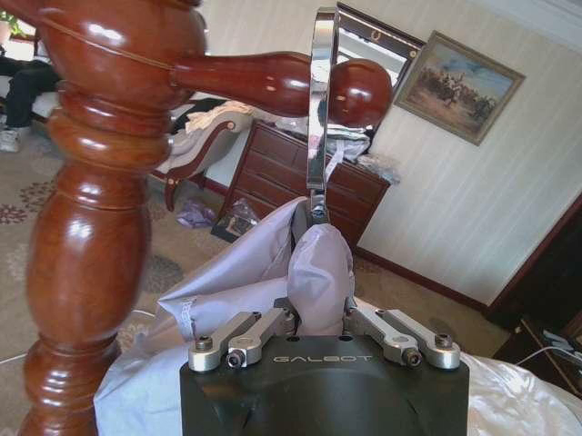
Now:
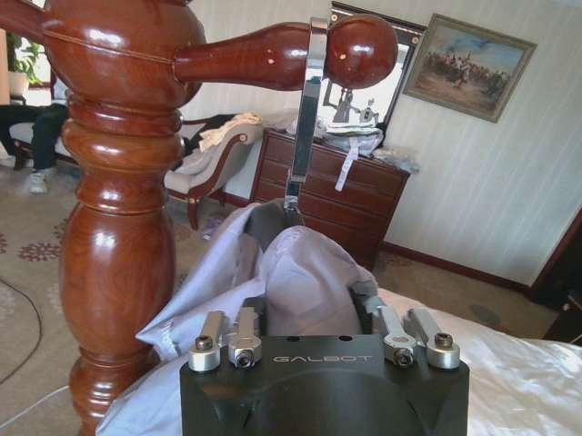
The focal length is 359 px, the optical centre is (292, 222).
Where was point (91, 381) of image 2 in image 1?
[47, 367]
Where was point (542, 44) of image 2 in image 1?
[530, 77]
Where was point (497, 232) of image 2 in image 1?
[465, 251]
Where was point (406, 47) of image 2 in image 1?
[404, 59]
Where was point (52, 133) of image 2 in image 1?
[30, 92]
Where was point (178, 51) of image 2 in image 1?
[179, 58]
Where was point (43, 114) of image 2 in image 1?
[22, 70]
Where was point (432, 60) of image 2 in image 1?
[426, 76]
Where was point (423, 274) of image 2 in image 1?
[390, 283]
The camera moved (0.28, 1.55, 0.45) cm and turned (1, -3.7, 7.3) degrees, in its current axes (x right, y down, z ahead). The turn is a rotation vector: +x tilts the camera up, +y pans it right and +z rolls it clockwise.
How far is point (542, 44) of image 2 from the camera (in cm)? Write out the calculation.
In image 1: (530, 77)
Lens distortion: small
With the camera's turn undone = (530, 77) rotated by (-1, 3.7, -7.3) degrees = (542, 46)
Parallax in y = 46 - 44 = 2 px, too small to triangulate
Depth by eye ~ 272.5 cm
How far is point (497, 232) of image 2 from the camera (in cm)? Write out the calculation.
In image 1: (465, 251)
Lens distortion: small
With the camera's turn undone = (465, 251) rotated by (-1, 3.7, -7.3) degrees = (497, 234)
Parallax in y = 234 - 232 = 2 px, too small to triangulate
Depth by eye ~ 329.0 cm
